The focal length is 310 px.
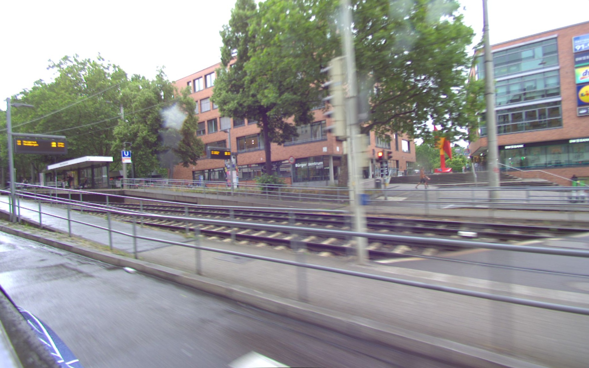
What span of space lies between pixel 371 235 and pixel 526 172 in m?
36.1

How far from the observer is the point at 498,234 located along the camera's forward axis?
7878 mm

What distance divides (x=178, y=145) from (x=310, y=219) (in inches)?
981

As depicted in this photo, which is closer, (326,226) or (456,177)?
(326,226)

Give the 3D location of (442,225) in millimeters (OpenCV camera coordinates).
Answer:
(4966, 1339, 9990)

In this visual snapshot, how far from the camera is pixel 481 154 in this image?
46.3 metres

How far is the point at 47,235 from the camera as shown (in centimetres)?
863

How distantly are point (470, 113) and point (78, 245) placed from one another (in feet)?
77.9

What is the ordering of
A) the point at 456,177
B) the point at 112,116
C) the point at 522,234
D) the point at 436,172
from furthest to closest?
the point at 112,116, the point at 436,172, the point at 456,177, the point at 522,234

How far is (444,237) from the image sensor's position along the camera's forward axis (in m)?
8.08

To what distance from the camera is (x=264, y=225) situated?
11.3 metres

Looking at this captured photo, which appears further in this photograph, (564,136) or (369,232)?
(564,136)

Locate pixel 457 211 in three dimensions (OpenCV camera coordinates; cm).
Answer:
(670, 111, 1221)

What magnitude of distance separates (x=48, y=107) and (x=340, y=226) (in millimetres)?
39941

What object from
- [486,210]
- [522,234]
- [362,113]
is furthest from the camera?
[486,210]

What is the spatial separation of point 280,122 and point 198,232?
60.0ft

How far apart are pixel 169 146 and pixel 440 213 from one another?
28521 millimetres

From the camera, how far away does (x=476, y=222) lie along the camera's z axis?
9.38 metres

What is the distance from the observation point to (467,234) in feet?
26.2

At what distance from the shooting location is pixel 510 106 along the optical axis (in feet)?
112

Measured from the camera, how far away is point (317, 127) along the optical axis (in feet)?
119

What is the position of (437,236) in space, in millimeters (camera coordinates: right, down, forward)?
(3953, 1399, 8191)
